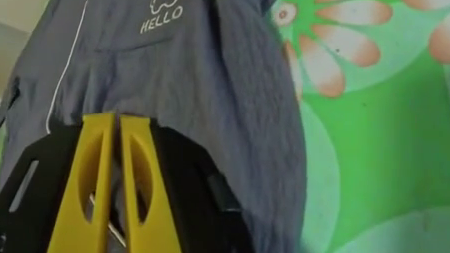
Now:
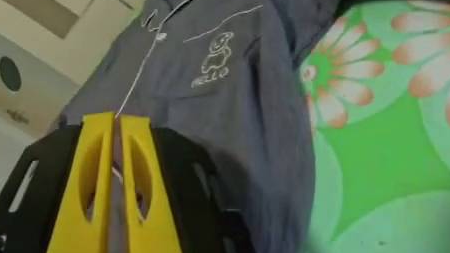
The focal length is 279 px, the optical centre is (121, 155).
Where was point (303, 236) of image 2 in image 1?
[295, 242]
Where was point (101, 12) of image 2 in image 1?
out of view
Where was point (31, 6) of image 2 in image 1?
out of view
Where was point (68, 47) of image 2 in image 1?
out of view
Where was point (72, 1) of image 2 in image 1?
out of view
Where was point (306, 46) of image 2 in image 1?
out of view
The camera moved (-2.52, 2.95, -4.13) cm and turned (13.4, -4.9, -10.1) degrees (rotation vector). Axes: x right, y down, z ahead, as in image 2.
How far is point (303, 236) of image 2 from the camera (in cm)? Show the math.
Same point in image 1: (295, 242)
Lens distortion: too large to triangulate
Depth ≈ 12.3 cm
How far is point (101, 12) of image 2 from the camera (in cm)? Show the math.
Same point in image 1: out of view, so can't triangulate
Depth ≈ 117.6 cm
